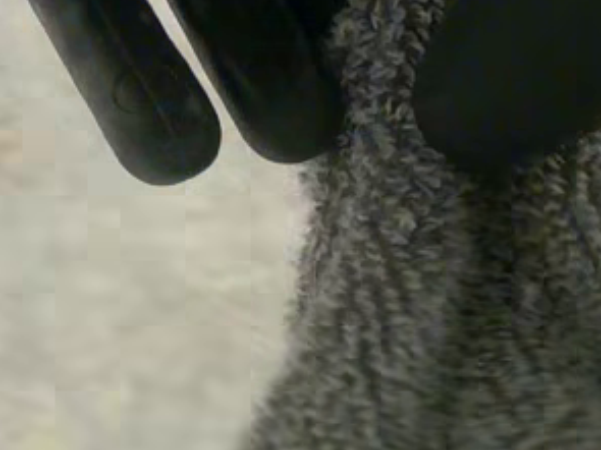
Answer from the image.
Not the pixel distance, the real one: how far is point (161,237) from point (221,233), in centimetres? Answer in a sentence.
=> A straight line from point (161,237) to point (221,233) would be 4.2 cm long.
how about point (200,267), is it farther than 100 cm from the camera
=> Nope.
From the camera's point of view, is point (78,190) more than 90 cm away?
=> Nope.
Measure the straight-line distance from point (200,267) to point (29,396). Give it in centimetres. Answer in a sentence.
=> The distance of point (200,267) from point (29,396) is about 14.3 cm.
